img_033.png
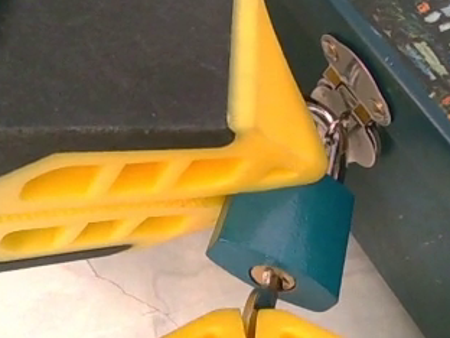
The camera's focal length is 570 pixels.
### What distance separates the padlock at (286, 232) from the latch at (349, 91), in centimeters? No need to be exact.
4 cm

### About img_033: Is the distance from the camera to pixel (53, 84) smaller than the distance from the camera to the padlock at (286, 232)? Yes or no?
yes

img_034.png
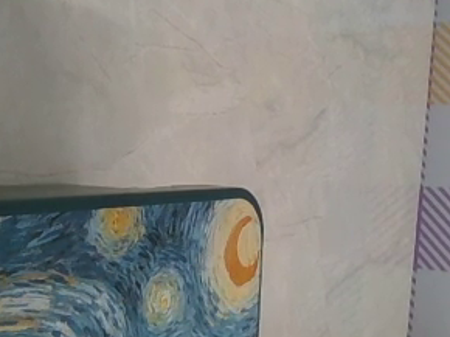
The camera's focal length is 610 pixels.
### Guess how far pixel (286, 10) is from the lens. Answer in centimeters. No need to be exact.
36 cm

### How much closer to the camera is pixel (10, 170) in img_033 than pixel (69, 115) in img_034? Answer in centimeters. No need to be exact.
15 cm

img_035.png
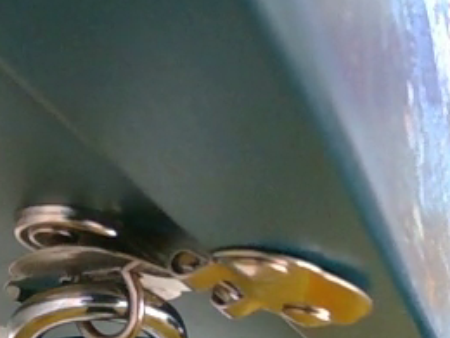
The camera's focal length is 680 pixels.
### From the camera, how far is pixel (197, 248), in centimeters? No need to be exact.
7 cm

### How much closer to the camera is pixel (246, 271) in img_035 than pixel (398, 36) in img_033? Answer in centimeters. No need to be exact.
4 cm

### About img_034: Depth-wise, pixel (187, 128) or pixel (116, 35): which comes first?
pixel (116, 35)

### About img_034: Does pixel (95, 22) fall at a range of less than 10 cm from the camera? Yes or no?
no

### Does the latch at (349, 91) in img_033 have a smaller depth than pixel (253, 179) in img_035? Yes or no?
no

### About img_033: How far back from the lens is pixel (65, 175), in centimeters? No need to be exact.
8 cm

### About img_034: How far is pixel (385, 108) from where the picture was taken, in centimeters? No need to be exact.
51 cm

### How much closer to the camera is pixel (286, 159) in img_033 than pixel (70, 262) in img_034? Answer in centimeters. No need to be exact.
3 cm

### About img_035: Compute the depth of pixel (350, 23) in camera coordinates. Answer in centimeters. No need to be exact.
6 cm

